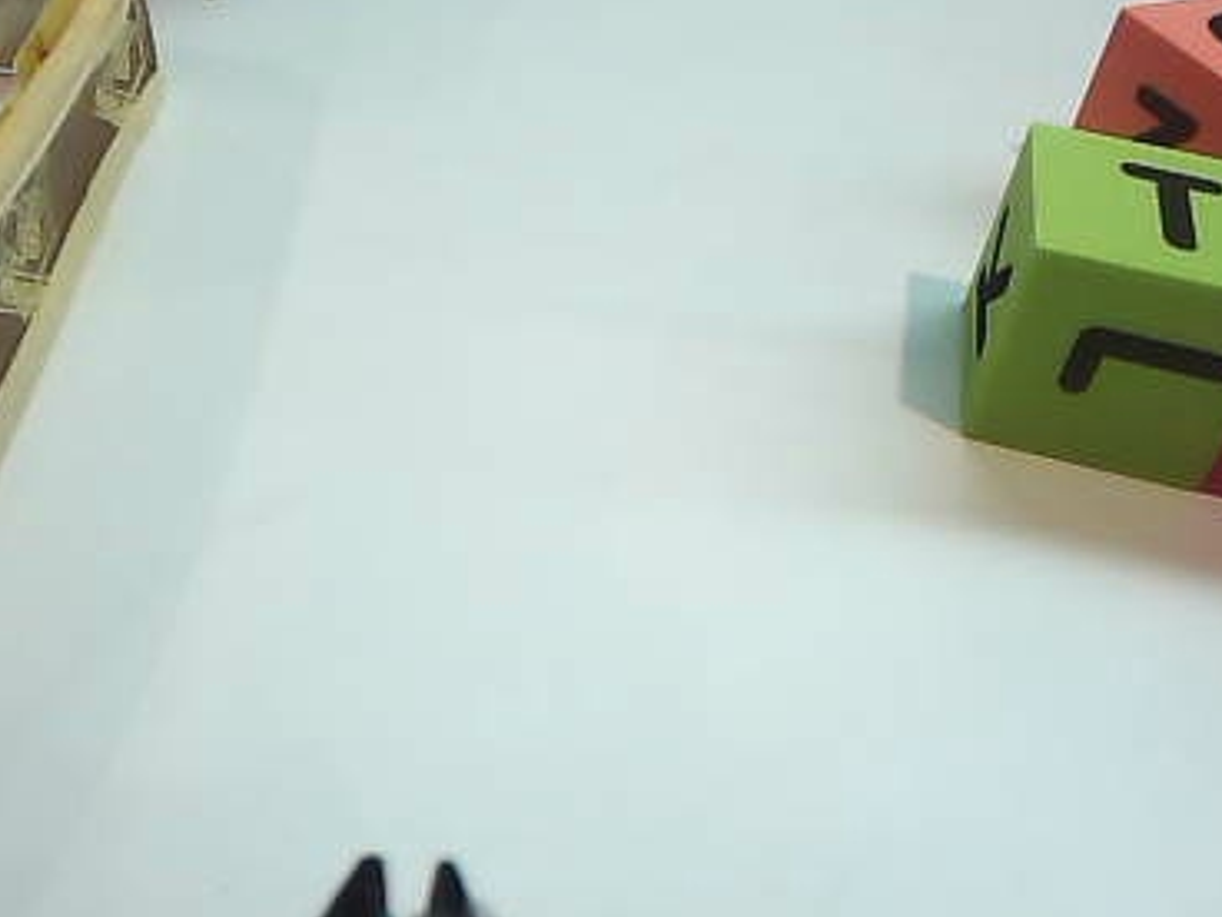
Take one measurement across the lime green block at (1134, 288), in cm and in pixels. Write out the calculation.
Real size ≈ 6.7 cm
Endpoints: (1093, 462), (1167, 152)
Apparent size = √((1167 - 1093)² + (462 - 152)²) = 319 px
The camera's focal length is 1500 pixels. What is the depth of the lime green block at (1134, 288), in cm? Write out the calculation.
Distance from the camera = focal length · real size / apparent size = 1500 · 6.7 / 319 = 31.5 cm
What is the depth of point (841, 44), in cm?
45.7
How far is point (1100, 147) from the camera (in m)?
0.322
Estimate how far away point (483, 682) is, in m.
0.254
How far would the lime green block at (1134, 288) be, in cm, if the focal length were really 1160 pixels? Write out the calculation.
Distance from the camera = focal length · real size / apparent size = 1160 · 6.7 / 319 = 24.4 cm
